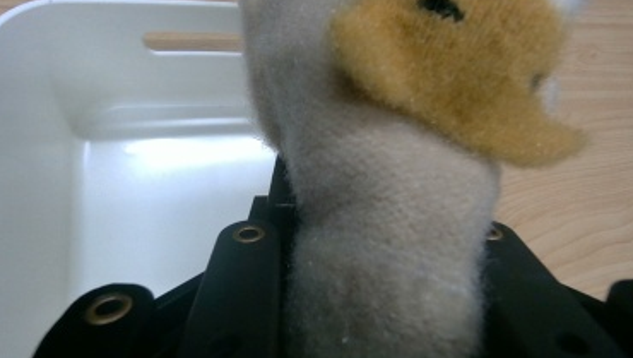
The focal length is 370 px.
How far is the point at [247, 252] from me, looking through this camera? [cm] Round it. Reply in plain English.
Somewhere near 7 centimetres.
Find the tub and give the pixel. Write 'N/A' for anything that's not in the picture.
[130, 190]
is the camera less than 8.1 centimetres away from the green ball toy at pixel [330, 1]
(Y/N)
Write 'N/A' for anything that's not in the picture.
N/A
